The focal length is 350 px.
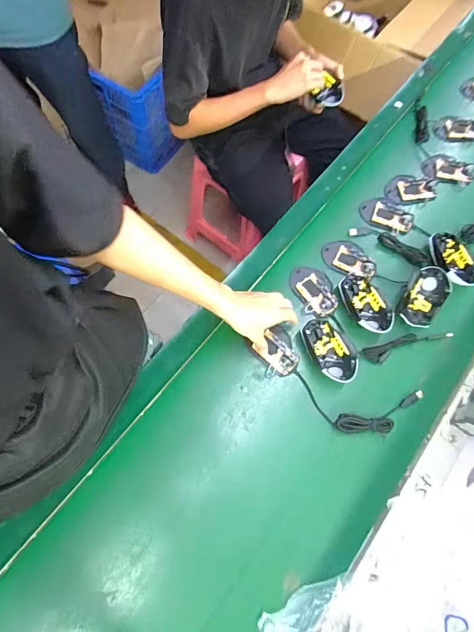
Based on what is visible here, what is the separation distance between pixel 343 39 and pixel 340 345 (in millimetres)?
912

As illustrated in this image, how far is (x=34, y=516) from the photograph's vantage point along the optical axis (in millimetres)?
531

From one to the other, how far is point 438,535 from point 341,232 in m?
0.54

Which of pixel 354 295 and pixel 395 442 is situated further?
pixel 354 295

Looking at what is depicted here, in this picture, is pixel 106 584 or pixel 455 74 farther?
pixel 455 74

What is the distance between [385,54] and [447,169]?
18.07 inches

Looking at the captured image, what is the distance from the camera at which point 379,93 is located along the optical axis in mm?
1024

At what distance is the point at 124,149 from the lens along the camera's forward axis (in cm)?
151.1

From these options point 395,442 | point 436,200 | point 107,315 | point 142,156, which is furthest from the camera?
point 142,156

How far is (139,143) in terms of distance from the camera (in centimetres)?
148.1

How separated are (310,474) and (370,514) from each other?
10.6 cm

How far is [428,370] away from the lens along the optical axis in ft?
2.07

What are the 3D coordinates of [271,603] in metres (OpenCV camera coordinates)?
(0.051, 0.421, 0.518)

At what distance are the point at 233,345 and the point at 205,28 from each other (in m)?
0.67

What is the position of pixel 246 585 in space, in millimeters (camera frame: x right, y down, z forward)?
(14, 405, 531)

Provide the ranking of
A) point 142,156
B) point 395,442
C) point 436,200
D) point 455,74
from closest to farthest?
point 395,442 < point 436,200 < point 455,74 < point 142,156

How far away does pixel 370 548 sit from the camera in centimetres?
53.9

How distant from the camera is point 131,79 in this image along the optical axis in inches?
61.49

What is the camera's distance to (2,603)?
1.623 ft

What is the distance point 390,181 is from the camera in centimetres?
75.9

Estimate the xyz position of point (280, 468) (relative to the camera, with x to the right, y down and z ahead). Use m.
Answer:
(0.073, 0.258, 0.597)

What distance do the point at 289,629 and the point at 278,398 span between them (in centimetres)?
31.8

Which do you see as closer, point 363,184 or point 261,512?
point 261,512
